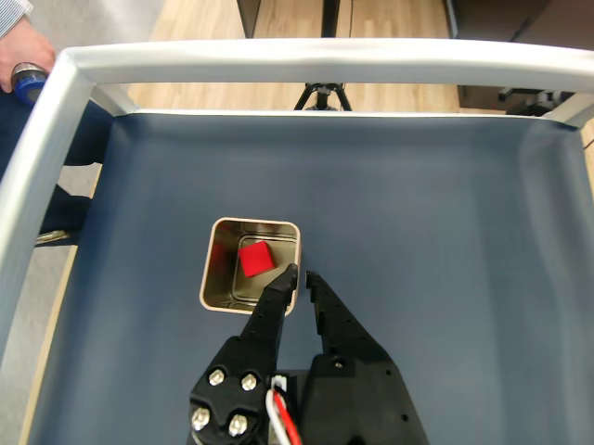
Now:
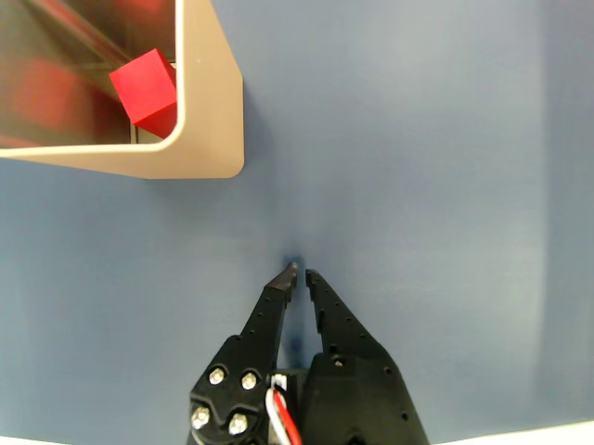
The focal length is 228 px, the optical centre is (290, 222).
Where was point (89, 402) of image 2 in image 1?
out of view
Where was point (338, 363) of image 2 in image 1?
on the gripper
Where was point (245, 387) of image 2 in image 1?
on the gripper
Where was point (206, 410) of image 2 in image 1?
on the gripper
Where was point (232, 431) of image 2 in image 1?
on the gripper
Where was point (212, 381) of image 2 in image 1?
on the gripper
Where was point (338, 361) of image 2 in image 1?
on the gripper
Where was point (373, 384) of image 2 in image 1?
on the gripper
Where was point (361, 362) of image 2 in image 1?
on the gripper
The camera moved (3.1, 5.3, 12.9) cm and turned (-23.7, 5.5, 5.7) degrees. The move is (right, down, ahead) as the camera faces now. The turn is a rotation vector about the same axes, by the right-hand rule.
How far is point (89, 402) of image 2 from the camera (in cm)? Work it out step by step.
Same point in image 1: out of view, so can't triangulate
Depth by eye: about 16.9 cm
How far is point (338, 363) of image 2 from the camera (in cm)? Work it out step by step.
Same point in image 1: it moves with the camera, so can't triangulate
Depth by eye: about 8.2 cm
